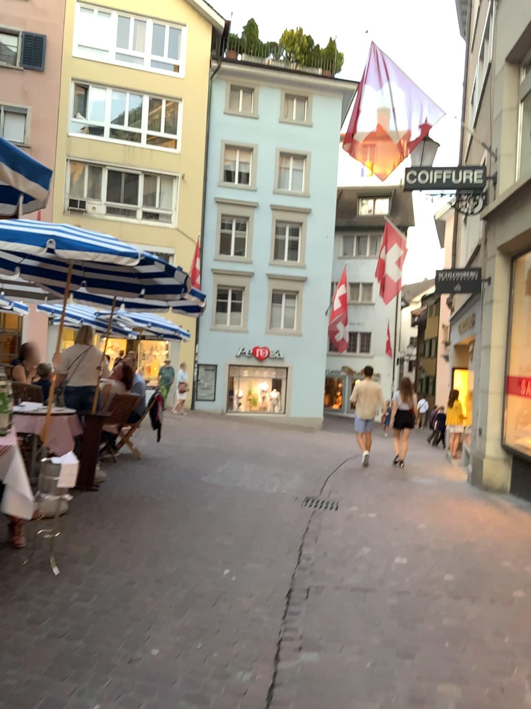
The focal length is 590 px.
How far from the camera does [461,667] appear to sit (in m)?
2.85

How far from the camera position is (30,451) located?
11.5 feet

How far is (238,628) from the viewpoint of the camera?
312 centimetres

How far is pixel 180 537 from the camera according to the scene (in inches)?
181

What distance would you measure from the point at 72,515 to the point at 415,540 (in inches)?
112

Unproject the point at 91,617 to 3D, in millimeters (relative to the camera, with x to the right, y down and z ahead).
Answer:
(-892, 1393, 3047)

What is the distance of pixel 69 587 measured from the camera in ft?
11.1

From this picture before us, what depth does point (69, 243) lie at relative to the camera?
13.7 ft

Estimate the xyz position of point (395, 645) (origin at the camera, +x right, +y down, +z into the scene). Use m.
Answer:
(0.68, 1.54, 3.06)

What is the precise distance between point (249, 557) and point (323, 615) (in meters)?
1.03

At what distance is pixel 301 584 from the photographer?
3.88 metres

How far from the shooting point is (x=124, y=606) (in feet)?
10.6

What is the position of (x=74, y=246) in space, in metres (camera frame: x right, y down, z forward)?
(-1.35, -0.71, 4.22)

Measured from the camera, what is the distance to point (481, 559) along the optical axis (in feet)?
14.8
